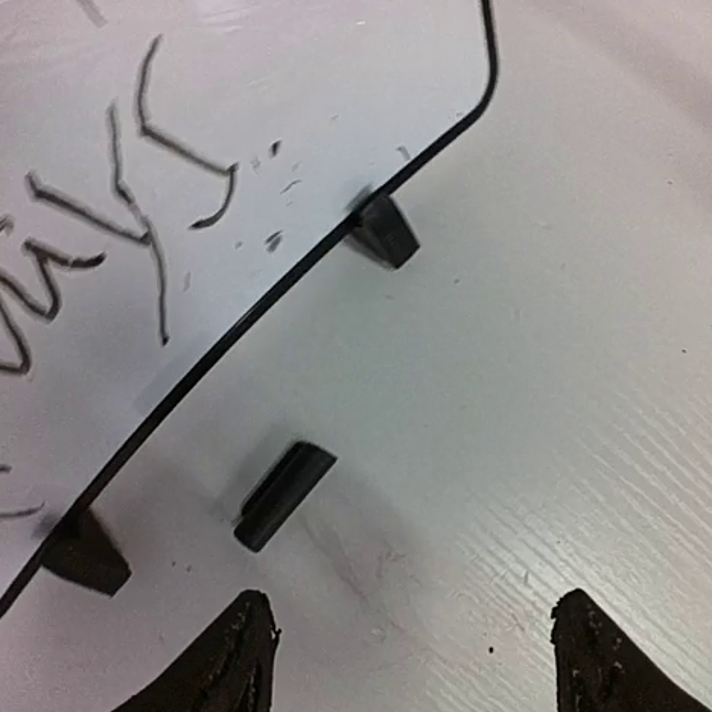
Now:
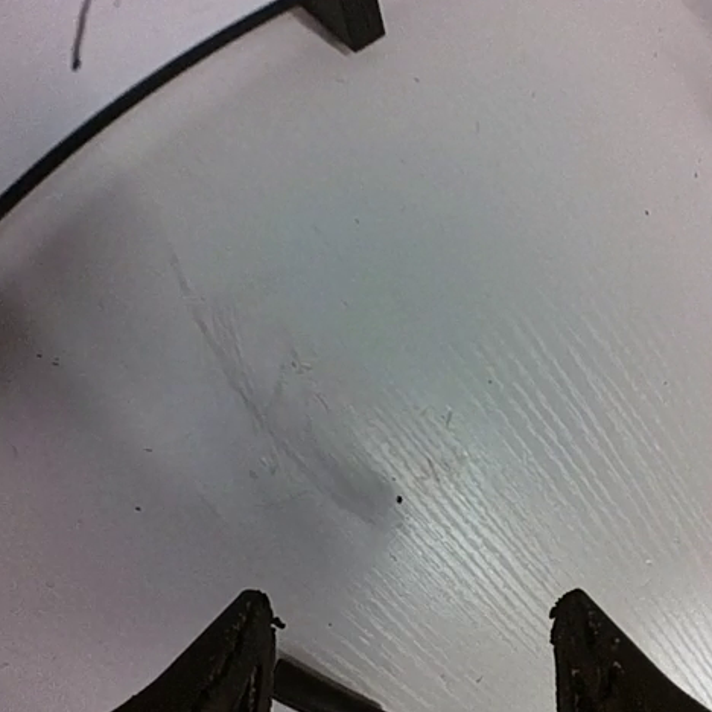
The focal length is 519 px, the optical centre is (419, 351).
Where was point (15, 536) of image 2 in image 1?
hidden
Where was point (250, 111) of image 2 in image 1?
[317, 341]
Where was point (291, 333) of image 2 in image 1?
[384, 529]
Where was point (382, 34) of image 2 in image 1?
[417, 246]
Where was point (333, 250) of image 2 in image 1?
[409, 454]
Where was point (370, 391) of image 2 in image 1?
[456, 567]
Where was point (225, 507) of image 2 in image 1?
[346, 671]
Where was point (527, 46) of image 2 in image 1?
[548, 218]
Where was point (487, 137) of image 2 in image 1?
[526, 322]
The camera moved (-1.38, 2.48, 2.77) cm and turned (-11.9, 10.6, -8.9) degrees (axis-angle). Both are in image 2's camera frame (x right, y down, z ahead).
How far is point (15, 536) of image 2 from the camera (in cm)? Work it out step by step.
Match in image 1: hidden, so can't triangulate
Depth ≈ 11.5 cm
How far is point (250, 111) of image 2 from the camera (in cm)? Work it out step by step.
Match in image 1: (317, 341)
Lens distortion: too large to triangulate
Depth ≈ 14.3 cm
